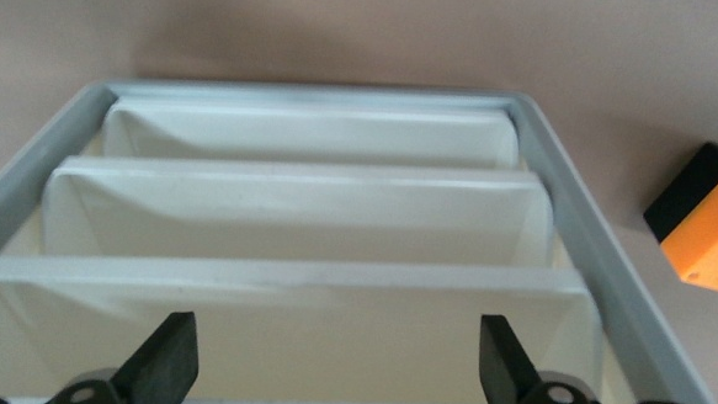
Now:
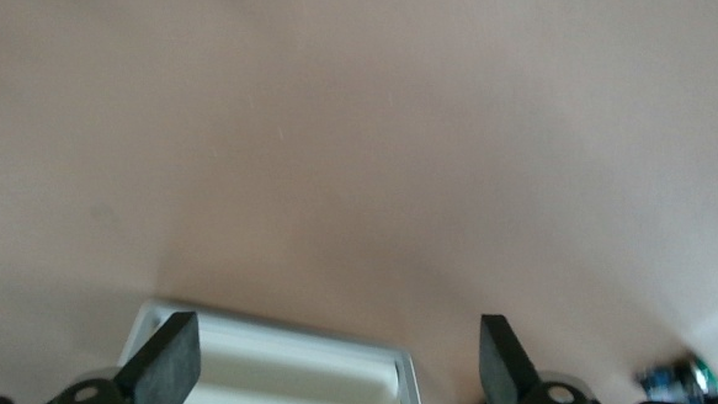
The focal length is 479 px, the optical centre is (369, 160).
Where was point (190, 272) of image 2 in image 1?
[140, 14]
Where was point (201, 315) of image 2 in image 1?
[183, 88]
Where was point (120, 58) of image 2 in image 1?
out of view
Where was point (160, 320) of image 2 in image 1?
[119, 97]
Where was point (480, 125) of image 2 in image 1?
out of view
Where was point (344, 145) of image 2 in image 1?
out of view
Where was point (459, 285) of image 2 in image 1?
out of view
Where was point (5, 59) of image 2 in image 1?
out of view
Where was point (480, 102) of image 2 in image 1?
out of view
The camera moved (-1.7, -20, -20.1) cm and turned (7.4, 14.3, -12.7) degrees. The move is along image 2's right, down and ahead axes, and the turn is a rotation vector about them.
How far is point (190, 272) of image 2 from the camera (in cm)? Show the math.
Same point in image 1: (140, 14)
Lens distortion: small
With the camera's turn undone = (140, 14) rotated by (-7.4, -14.3, 12.7) degrees = (23, -4)
Parallax in y = -4 − 272 = -276 px
Pixels from centre = -4 − 160 = -164 px
Depth = (focal length × move down − pixels from centre × move ahead) ÷ parallax = (479 × (-20) − (-164) × (-20.1)) ÷ (-276) = (-9580 − 3296.4) ÷ (-276) = -12876.4 ÷ (-276) = 46.7 cm
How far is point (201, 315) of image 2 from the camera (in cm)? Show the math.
Same point in image 1: (183, 88)
Lens distortion: small
With the camera's turn undone = (183, 88) rotated by (-7.4, -14.3, 12.7) degrees = (50, 87)
Parallax in y = 87 − 315 = -228 px
Pixels from centre = 87 − 160 = -73 px
Depth = (focal length × move down − pixels from centre × move ahead) ÷ parallax = (479 × (-20) − (-73) × (-20.1)) ÷ (-228) = (-9580 − 1467.3) ÷ (-228) = -11047.3 ÷ (-228) = 48.5 cm
